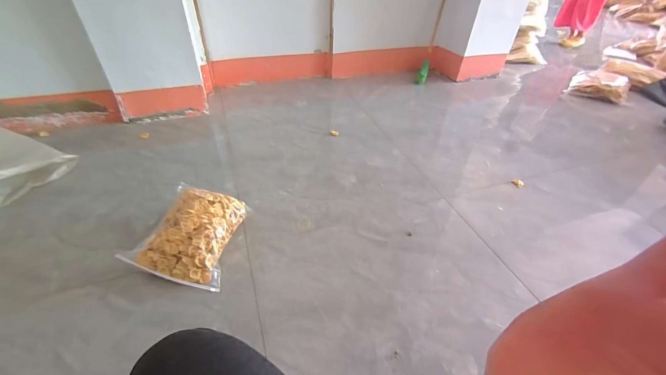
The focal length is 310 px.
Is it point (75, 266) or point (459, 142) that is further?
point (459, 142)

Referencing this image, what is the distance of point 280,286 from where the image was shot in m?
0.931

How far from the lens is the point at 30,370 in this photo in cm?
75.0

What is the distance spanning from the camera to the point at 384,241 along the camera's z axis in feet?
3.608

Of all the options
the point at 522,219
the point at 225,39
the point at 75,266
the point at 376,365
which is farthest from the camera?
the point at 225,39

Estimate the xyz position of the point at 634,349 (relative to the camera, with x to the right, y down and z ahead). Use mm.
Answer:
(115, 62, 117)

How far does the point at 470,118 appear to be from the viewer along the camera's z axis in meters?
1.792

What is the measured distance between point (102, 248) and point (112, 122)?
0.959 m

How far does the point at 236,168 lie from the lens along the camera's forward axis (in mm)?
1424

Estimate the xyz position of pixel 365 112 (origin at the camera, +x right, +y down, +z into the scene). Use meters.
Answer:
(0.190, -0.447, 1.815)

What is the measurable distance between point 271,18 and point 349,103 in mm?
754

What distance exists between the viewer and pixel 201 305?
880 millimetres

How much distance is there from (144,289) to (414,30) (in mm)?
2307

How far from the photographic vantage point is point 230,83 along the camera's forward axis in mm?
2050

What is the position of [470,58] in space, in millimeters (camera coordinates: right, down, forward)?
(984, -923, 2196)

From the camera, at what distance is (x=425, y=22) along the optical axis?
2222 millimetres

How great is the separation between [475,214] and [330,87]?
4.354ft

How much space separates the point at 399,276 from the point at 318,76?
1.668 meters

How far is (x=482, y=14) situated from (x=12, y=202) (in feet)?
8.613

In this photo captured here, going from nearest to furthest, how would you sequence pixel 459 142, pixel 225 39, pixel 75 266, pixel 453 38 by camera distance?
1. pixel 75 266
2. pixel 459 142
3. pixel 225 39
4. pixel 453 38

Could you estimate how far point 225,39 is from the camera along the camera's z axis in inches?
75.30

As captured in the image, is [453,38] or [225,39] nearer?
[225,39]
